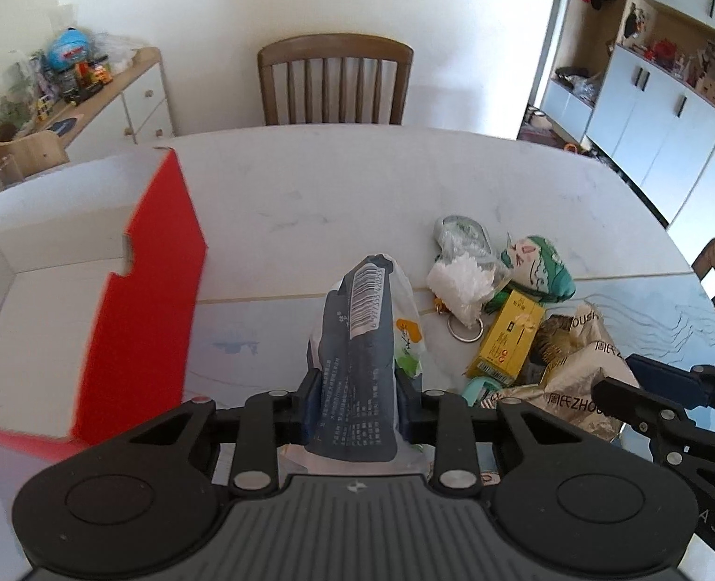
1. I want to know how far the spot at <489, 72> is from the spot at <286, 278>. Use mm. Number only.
1170
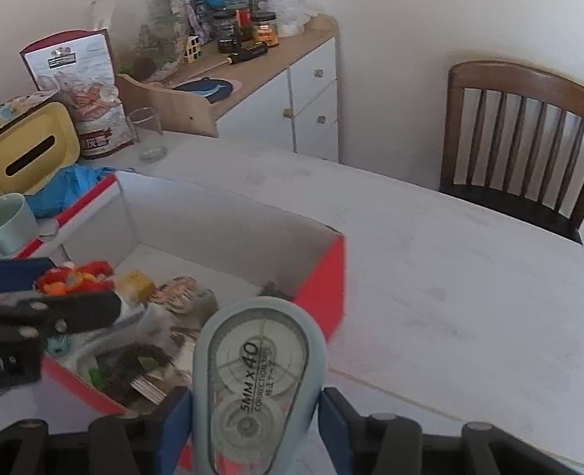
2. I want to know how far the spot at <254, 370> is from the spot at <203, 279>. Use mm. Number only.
358
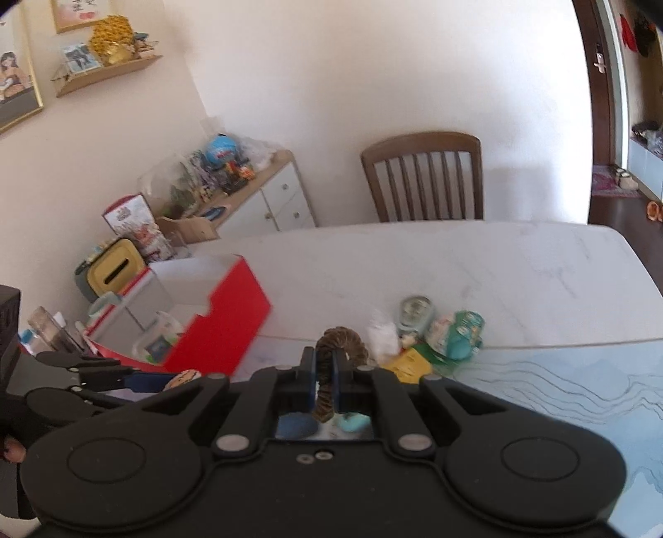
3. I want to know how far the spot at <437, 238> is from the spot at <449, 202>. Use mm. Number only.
702
